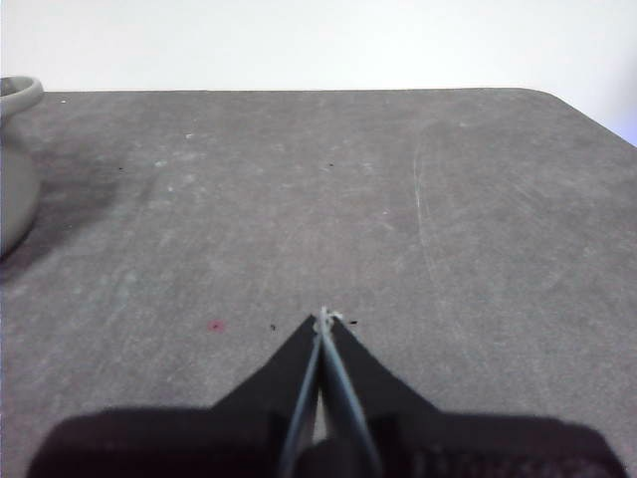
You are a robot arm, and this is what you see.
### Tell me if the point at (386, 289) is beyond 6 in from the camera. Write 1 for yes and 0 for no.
1

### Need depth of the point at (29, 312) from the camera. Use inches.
Approximately 11.7 in.

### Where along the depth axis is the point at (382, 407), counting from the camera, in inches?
Approximately 3.1 in.

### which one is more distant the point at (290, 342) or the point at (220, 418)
The point at (290, 342).

